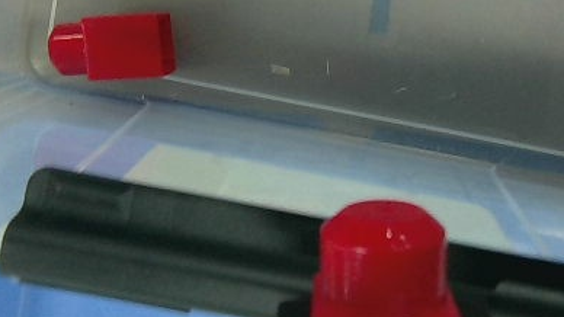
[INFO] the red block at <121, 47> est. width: 3.0 centimeters.
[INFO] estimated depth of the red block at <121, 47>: 32.9 centimeters.
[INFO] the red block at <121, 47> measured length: 6.1 centimeters.
